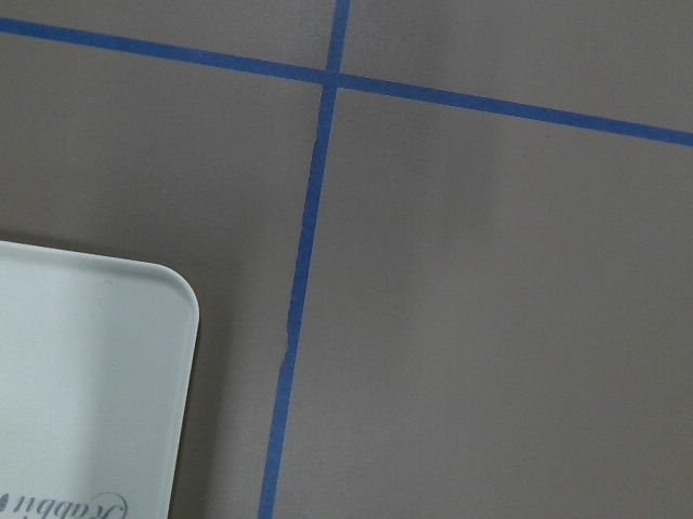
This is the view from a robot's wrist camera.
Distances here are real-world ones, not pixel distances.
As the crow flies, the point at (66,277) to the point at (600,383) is 0.39 meters.
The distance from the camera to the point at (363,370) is 0.36 meters.
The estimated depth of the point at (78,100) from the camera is 0.35 meters.
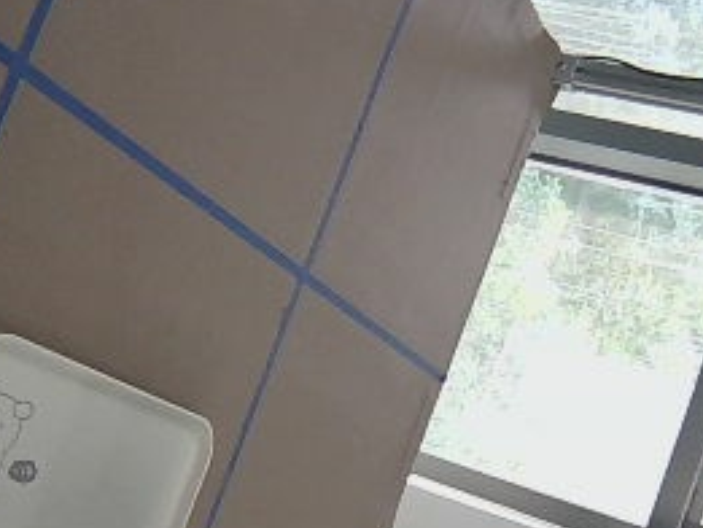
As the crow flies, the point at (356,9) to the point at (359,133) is 0.11 meters.
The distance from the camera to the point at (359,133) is 1.11 meters.
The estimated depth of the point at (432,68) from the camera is 1.20 meters.
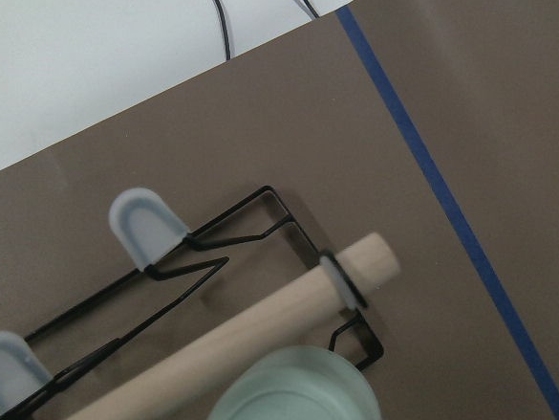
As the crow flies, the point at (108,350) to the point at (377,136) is 0.24 meters.
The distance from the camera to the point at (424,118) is 0.31 meters.
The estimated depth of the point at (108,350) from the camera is 0.30 meters.
